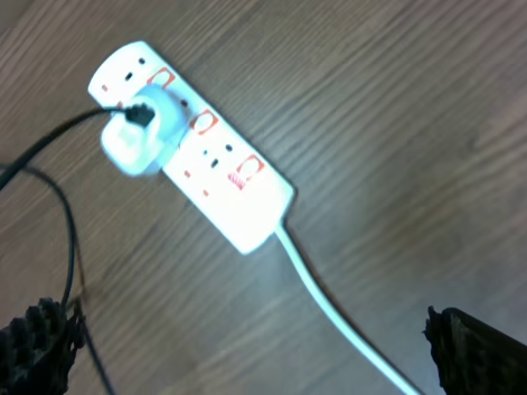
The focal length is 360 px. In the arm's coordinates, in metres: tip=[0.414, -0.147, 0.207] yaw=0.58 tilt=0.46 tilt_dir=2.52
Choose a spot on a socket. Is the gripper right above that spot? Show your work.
Socket: at (217, 169)
Spot straight below the gripper: (307, 233)
Gap right in the picture ≈ -0.072 m
Gap up in the picture ≈ 0.053 m
Picture right, in the arm's axes = (cos(yaw), sin(yaw)) = (cos(0.58), sin(0.58)) = (0.836, 0.548)
Picture up, in the arm's axes = (-sin(yaw), cos(yaw)) = (-0.548, 0.836)
Move = gap right × picture right + gap up × picture up = -0.072 × (0.836, 0.548) + 0.053 × (-0.548, 0.836) = (-0.089, 0.005) m
New position = tip + move = (0.414, -0.147) + (-0.089, 0.005) = (0.325, -0.142) m
Distance to move = √((-0.089)² + 0.005²) = 0.089 m
Lined up (within 0.02 m)? 0.089 ≥ 0.02, so no
